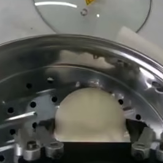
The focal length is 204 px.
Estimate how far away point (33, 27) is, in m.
0.416
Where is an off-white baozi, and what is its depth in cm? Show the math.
Location: (88, 115)
Edge pixels: (55, 114), (124, 114)
Apparent size = 124 - 55 = 69 px
Actual size ≈ 7.9 cm
Distance from the camera = focal length × actual size / apparent size = 204 × 7.9 / 69 = 23.4 cm
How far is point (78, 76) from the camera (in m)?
0.236
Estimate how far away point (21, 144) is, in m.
0.152
